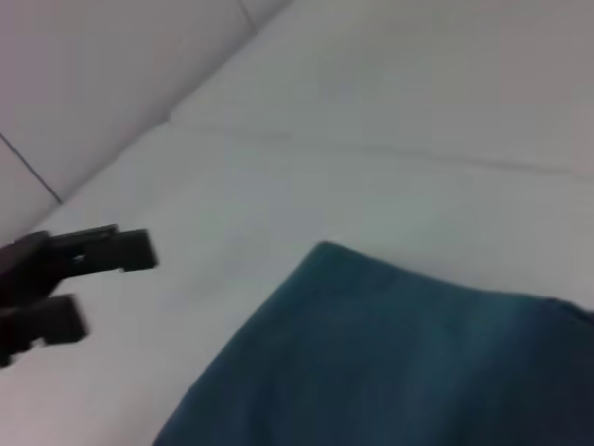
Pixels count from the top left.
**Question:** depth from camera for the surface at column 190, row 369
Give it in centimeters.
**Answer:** ~50.5 centimeters

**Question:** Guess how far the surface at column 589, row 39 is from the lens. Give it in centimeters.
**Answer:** ~56.7 centimeters

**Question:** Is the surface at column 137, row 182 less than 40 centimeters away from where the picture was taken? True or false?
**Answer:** False

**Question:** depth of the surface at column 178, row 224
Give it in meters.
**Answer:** ~0.680 meters

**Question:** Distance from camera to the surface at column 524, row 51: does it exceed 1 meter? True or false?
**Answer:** False

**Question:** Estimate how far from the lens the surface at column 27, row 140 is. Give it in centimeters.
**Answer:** ~84.5 centimeters

